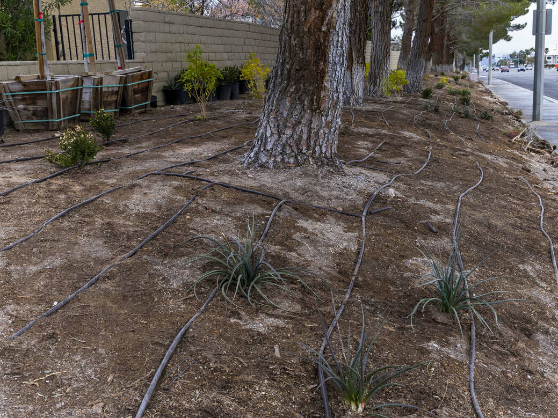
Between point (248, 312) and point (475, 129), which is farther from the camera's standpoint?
point (475, 129)

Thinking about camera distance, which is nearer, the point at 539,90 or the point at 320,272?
the point at 320,272

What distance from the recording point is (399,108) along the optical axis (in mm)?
11763

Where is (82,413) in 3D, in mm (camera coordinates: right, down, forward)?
(-780, 814, 2043)

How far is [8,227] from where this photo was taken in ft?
12.0

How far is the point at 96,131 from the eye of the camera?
647 centimetres

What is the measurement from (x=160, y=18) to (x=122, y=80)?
287cm

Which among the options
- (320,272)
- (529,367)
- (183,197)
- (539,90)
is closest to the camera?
(529,367)

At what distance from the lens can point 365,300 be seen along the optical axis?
3219mm

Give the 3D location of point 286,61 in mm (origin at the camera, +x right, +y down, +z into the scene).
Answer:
(74, -1469, 5174)

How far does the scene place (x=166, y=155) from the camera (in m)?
5.98

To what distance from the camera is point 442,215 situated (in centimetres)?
484

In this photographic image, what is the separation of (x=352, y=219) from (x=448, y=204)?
129 cm

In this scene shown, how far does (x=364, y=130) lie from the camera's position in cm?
846

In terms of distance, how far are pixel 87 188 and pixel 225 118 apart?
14.9 feet

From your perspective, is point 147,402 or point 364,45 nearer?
point 147,402

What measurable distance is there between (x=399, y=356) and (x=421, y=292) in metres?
0.85

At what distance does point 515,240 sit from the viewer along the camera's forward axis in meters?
4.68

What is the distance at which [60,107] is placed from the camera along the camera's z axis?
7.03 m

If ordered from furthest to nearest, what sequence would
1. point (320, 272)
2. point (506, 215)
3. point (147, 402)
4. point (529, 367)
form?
point (506, 215) > point (320, 272) > point (529, 367) > point (147, 402)

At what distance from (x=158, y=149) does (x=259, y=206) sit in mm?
2437

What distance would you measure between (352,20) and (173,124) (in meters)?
5.35

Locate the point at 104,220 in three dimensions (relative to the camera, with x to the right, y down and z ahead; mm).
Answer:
(-1303, 84, 3844)
